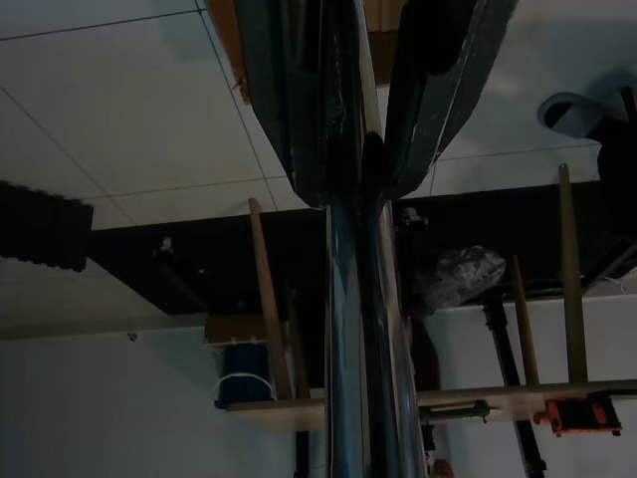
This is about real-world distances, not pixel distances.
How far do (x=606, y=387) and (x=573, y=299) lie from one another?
24.4 cm

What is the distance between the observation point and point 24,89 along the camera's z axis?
94.1cm

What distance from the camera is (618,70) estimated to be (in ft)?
3.089

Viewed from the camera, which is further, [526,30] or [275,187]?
[275,187]

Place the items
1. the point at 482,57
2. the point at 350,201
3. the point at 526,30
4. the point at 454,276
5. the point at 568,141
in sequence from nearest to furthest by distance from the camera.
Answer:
the point at 482,57 → the point at 350,201 → the point at 526,30 → the point at 568,141 → the point at 454,276

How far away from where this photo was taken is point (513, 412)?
3.955 feet

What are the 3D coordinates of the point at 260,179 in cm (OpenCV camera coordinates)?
(-18.7, -19.7, 124.4)

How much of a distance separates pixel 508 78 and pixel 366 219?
1.043m

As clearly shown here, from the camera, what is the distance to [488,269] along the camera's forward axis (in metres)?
1.601

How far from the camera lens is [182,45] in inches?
33.81

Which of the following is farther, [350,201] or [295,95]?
[350,201]

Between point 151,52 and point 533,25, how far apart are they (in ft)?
2.724

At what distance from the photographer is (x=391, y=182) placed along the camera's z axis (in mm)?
92

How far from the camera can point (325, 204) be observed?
3.96 inches

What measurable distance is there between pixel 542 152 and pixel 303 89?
1.315 m

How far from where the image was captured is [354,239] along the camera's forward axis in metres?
0.089

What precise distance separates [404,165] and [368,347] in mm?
39

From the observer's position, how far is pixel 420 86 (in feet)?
0.217

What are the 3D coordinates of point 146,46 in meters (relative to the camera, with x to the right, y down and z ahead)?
(-0.377, -0.427, 0.860)

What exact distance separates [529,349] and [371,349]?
157.8 centimetres

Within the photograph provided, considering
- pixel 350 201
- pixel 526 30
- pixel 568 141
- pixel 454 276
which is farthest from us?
pixel 454 276

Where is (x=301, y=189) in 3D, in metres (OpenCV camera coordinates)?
(-0.005, -0.013, 0.099)

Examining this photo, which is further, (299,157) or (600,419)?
(600,419)
